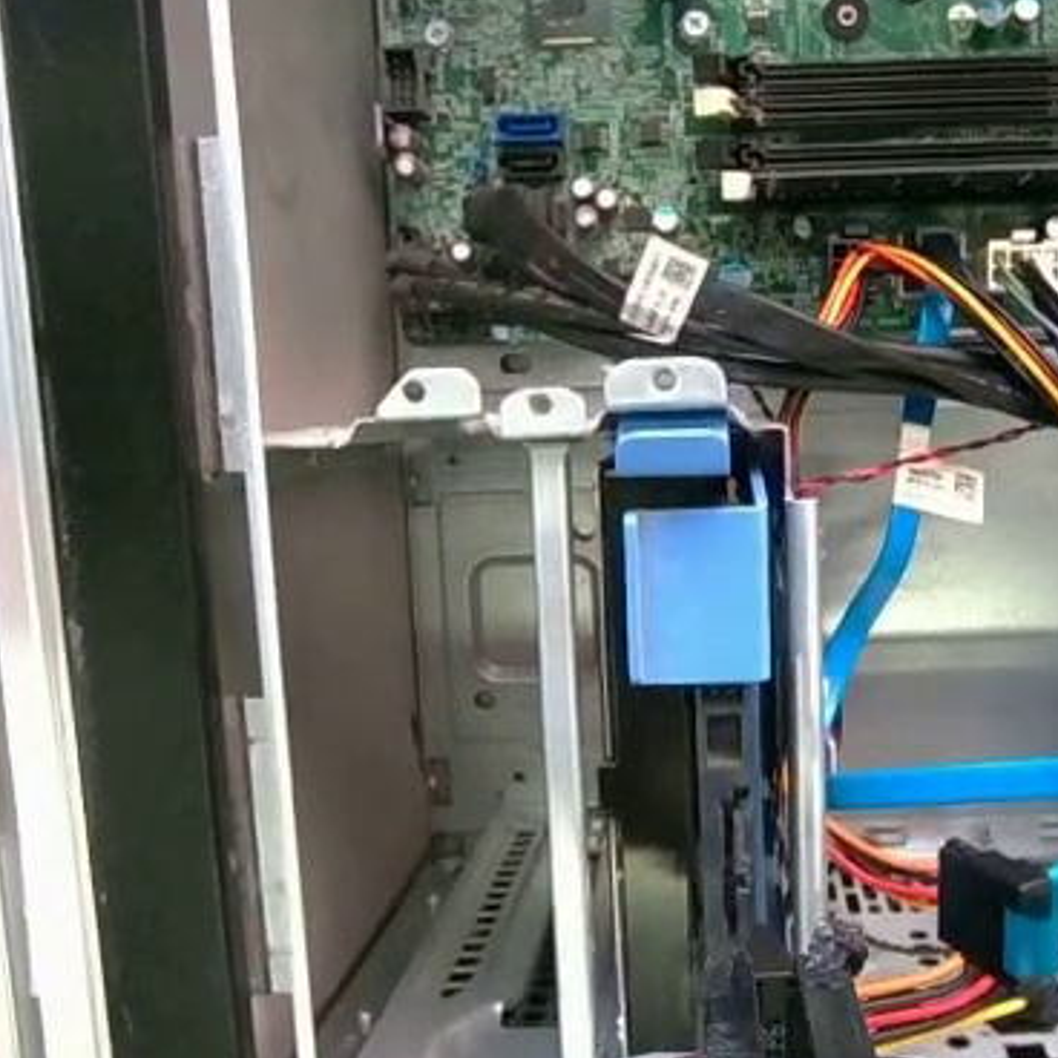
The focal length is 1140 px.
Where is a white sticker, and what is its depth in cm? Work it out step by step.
Pixel: (659, 300)
Edge pixels: (641, 334), (681, 248)
Span in the image = sqrt((681 - 641)**2 + (334 - 248)**2) = 95 px
Real span ~ 2.0 cm
Depth = focal length * real span / span in the image = 1140 * 2.0 / 95 = 24.0 cm
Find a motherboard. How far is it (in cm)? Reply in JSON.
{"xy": [760, 56], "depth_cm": 29.0}
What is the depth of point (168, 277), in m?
0.15
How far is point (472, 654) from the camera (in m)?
0.33
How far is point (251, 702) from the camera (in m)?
0.16
